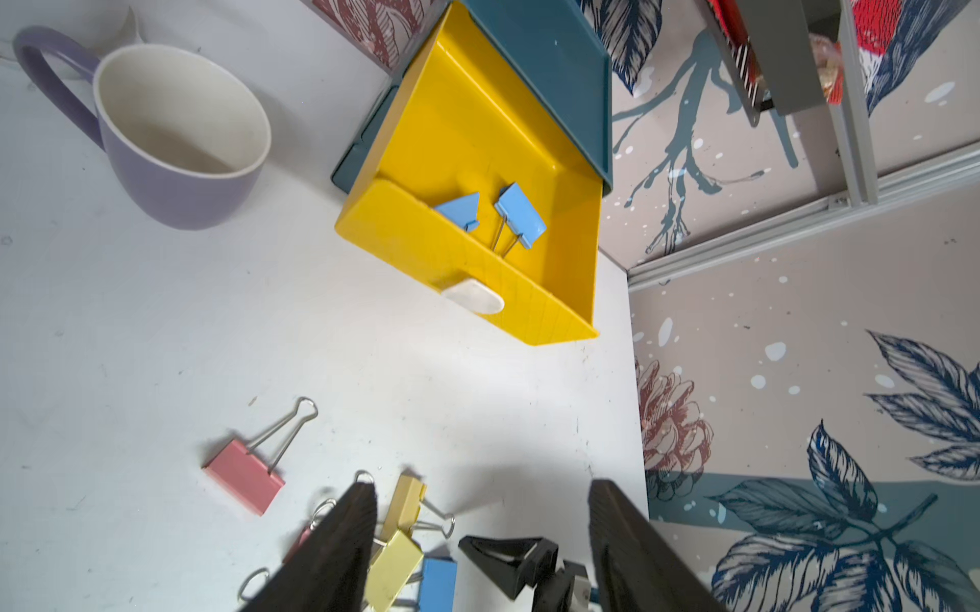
To widen the gap between the pink clip located at (236,468) and the blue clip located at (457,209) by nudging only the blue clip located at (457,209), which side of the blue clip located at (457,209) do you touch, left or right, in the camera's view?
[A] right [B] left
B

From the camera's view, which way, right or left, would the gripper need to slide to meet the pink clip located at (236,468)?
[A] right [B] left
B

If I put my fingers on the left side of the blue clip located at (457,209), from the camera's view, are they between the blue clip located at (457,209) and the purple mug located at (178,124)?
[A] no [B] yes
B

Is it false that the purple mug located at (178,124) sits left of the photo's centre?
[A] no [B] yes
A

Turn the image a quarter turn anticlockwise: which of the pink clip located at (236,468) or the blue clip located at (457,209) is then nearer the left-hand edge?
[A] the blue clip [B] the pink clip
A

